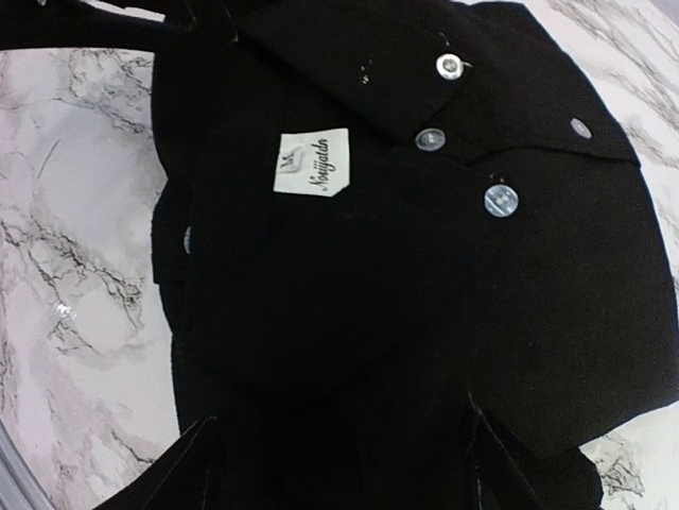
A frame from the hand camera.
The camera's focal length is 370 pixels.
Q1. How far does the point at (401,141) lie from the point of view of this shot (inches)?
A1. Roughly 5.1 inches

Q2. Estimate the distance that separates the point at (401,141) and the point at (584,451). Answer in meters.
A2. Roughly 0.167 meters

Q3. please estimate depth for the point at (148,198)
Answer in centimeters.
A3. Roughly 16.5 centimeters

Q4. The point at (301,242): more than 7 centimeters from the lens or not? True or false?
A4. True

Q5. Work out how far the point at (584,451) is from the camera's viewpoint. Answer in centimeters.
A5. Roughly 12.9 centimeters

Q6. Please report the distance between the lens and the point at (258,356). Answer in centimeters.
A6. Roughly 10.5 centimeters

